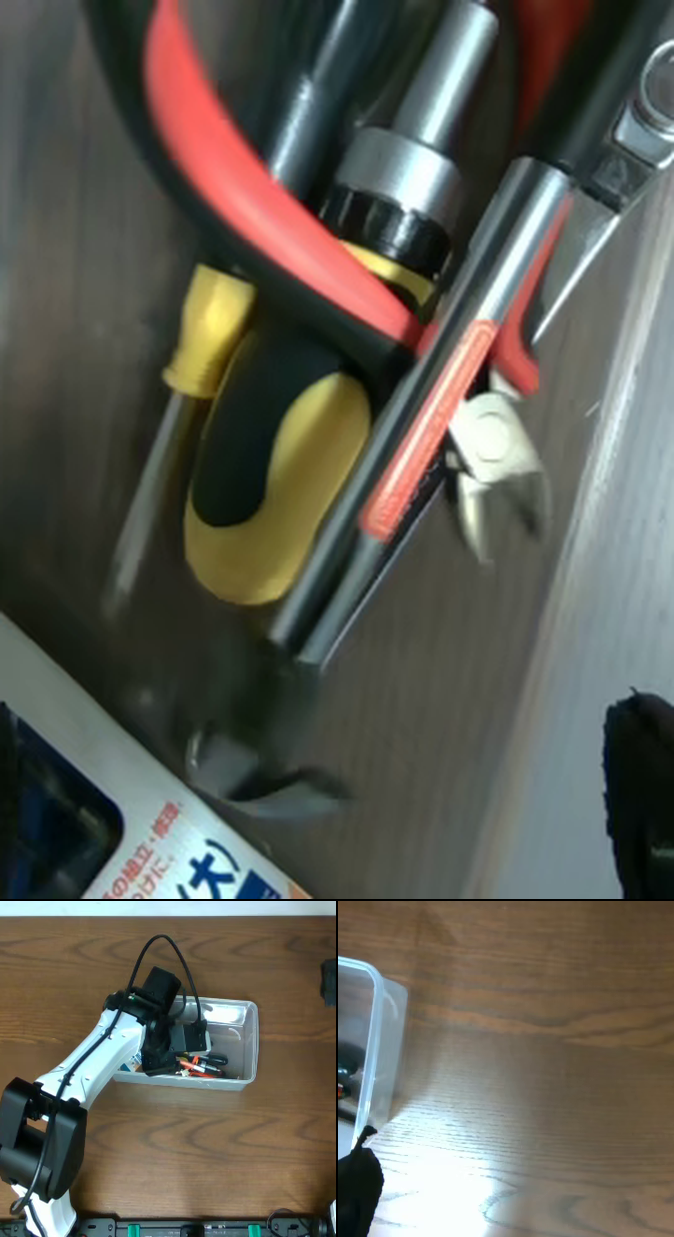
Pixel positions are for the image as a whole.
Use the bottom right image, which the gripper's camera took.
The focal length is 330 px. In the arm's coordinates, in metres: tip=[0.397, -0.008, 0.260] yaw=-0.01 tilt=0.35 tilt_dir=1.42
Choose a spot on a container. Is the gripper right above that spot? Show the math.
Container: pixel (380, 1007)
Going straight down, the gripper lands at: (522, 1067)
Error right in the picture ≈ -0.114 m
Error up in the picture ≈ 0.060 m
Picture right, in the arm's axes = (cos(yaw), sin(yaw)) = (cos(-0.01), sin(-0.01)) = (1.000, -0.010)
Picture up, in the arm's axes = (-sin(yaw), cos(yaw)) = (0.010, 1.000)
Move = error right × picture right + error up × picture up = -0.114 × (1.000, -0.010) + 0.060 × (0.010, 1.000) = (-0.113, 0.061) m
Goal = tip + move = (0.397, -0.008) + (-0.113, 0.061) = (0.284, 0.053) m
Length of the move = √((-0.113)² + 0.061²) = 0.128 m
Lined up (within 0.02 m)? 0.128 ≥ 0.02, so no
